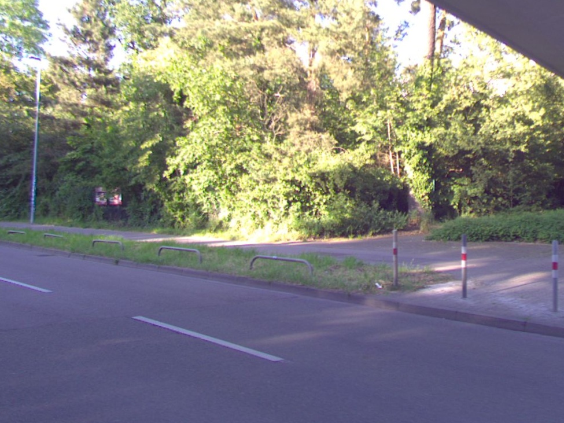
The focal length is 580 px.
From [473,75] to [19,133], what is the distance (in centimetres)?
2715

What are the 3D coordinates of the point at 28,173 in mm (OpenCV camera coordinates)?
(-13867, -2134, 34337)

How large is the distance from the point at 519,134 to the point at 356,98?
618 cm

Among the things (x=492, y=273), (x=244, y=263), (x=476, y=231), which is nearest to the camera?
(x=492, y=273)

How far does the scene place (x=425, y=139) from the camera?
20.6m

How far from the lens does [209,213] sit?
2272 centimetres

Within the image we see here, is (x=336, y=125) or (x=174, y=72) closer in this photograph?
(x=174, y=72)

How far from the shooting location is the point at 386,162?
77.7ft

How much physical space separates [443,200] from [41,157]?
23.3 meters

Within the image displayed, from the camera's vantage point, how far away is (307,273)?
460 inches

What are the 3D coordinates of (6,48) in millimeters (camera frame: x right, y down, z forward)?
(-28137, -16495, 63584)

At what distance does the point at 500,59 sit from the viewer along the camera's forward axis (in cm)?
1998

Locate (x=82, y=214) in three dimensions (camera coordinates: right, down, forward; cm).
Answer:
(-1005, 8, 3151)

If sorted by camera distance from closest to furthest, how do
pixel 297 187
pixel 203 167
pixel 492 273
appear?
pixel 492 273
pixel 297 187
pixel 203 167

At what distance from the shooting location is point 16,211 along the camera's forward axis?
3592 centimetres

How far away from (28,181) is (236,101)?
18949mm

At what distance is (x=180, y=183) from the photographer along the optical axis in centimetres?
2376

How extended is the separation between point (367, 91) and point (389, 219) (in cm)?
448

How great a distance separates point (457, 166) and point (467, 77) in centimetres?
852

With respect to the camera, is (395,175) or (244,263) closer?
(244,263)

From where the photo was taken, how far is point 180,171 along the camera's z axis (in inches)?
930

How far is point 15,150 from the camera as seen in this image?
122ft

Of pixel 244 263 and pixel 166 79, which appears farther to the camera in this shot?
pixel 166 79
